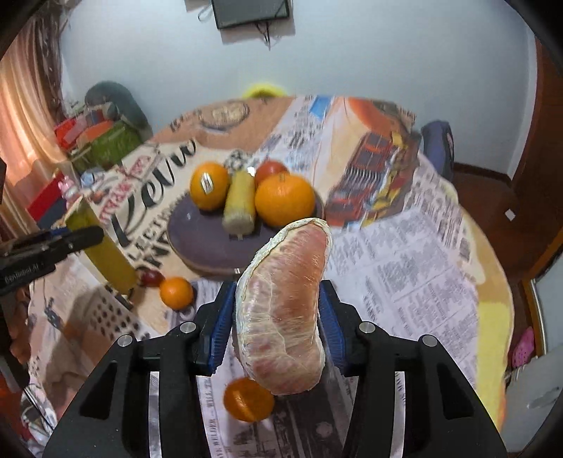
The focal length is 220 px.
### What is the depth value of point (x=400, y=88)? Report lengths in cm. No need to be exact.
From the lens, point (x=400, y=88) is about 90 cm away.

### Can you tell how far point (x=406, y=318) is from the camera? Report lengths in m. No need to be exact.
Measured from the camera, point (x=406, y=318) is 0.16 m away.

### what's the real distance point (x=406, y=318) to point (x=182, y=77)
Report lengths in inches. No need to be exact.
The vector from point (x=406, y=318) to point (x=182, y=77) has a length of 60 in.

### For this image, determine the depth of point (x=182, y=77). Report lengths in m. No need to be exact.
From the viewpoint of this photo, point (x=182, y=77) is 1.02 m away.

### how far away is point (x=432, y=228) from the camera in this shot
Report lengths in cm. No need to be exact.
Point (x=432, y=228) has a depth from the camera of 21 cm.

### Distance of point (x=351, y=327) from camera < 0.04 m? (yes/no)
no

